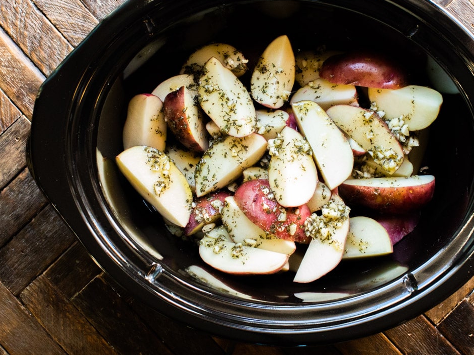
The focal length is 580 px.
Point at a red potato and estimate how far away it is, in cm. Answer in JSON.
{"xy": [389, 192], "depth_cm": 42.3}
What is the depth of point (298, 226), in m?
0.421
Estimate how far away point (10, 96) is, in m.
0.507
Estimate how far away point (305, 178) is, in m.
0.417
